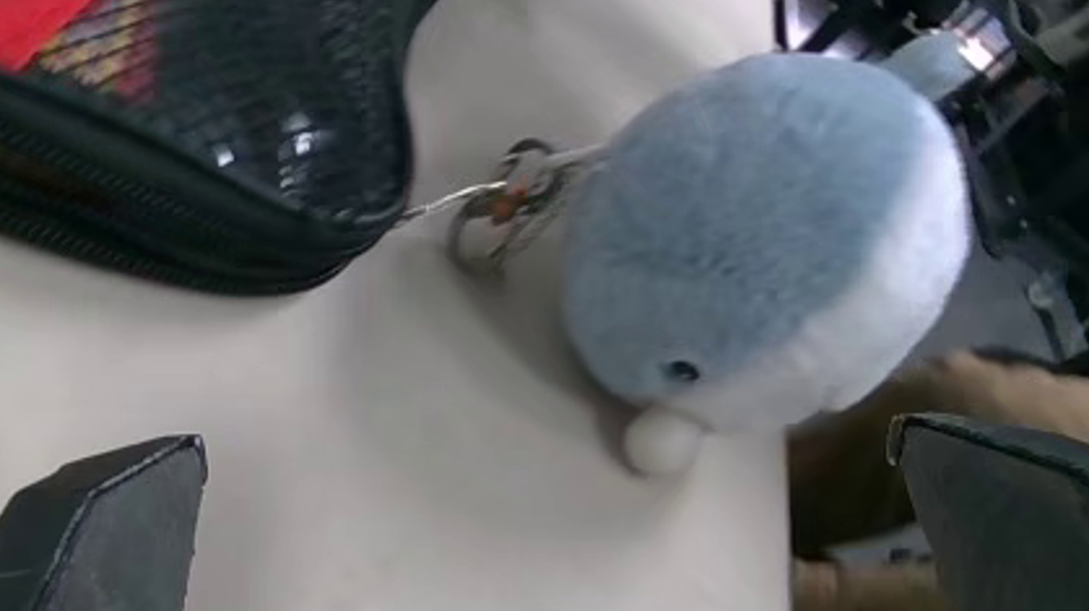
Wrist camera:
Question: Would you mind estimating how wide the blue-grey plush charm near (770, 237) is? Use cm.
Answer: 7.5 centimetres.

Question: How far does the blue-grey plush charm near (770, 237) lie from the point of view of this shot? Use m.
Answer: 0.180 metres.

